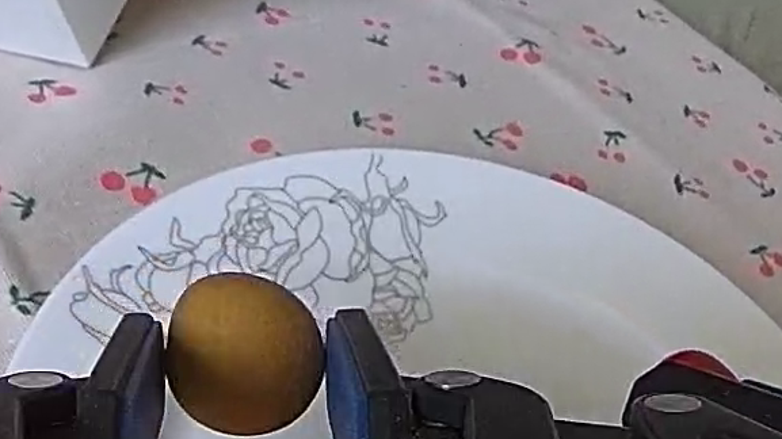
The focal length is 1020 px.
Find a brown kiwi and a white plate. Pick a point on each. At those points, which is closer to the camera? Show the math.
Brown kiwi: at (247, 355), depth ≈ 13.8 cm
White plate: at (537, 282), depth ≈ 24.5 cm
Comparison: 13.8 < 24.5
Answer: brown kiwi
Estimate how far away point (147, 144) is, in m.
0.266
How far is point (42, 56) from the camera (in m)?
0.289
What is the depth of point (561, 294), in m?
0.244
